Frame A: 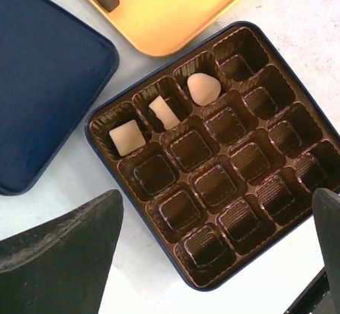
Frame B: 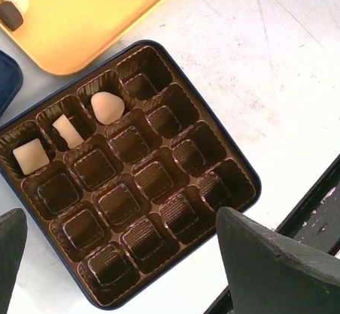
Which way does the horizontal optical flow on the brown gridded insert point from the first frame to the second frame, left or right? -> left
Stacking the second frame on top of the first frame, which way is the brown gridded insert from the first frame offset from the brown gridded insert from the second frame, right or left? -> right
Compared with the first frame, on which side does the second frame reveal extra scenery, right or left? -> right
